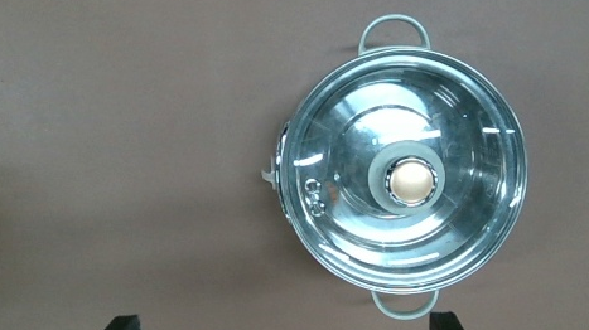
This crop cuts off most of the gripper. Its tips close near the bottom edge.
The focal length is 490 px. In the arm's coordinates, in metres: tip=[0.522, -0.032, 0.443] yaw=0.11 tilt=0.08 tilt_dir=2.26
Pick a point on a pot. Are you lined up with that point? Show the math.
Pot: at (402, 178)
Where the gripper would land: (318, 188)
Gap right in the picture ~ 0.077 m
Gap up in the picture ~ 0.015 m
Picture right, in the arm's axes = (cos(yaw), sin(yaw)) = (cos(0.11), sin(0.11)) = (0.994, 0.110)
Picture up, in the arm's axes = (-sin(yaw), cos(yaw)) = (-0.110, 0.994)
Move = gap right * picture right + gap up * picture up = 0.077 * (0.994, 0.110) + 0.015 * (-0.110, 0.994) = (0.075, 0.023) m
New position = tip + move = (0.522, -0.032) + (0.075, 0.023) = (0.597, -0.009) m
Distance to move = sqrt(0.075**2 + 0.023**2) = 0.078 m
Lined up (within 0.02 m)? 0.078 >= 0.02, so no
